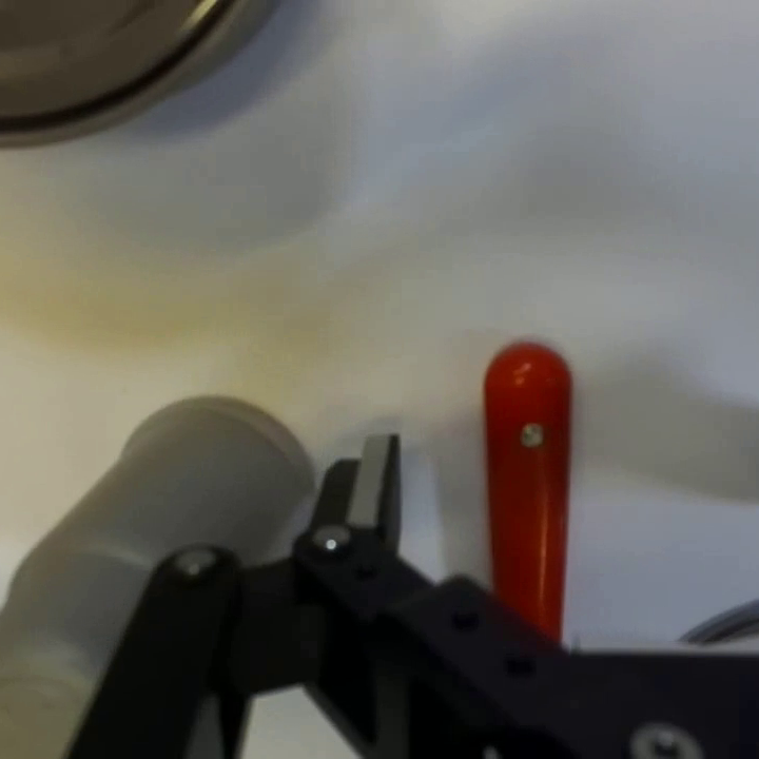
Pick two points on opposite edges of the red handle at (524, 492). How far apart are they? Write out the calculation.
Physical size ≈ 1.7 cm
Endpoints: (487, 492), (568, 492)
Size in the image = 568 − 487 = 81 px
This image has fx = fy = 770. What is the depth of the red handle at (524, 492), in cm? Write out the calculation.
Distance = focal length × physical size ÷ size in the image = 770 × 1.7 ÷ 81 = 16.2 cm
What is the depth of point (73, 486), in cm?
18.4
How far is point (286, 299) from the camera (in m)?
0.166
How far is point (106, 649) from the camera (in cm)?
11.5
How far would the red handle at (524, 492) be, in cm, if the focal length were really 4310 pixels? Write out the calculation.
Distance = focal length × physical size ÷ size in the image = 4310 × 1.7 ÷ 81 = 90.5 cm
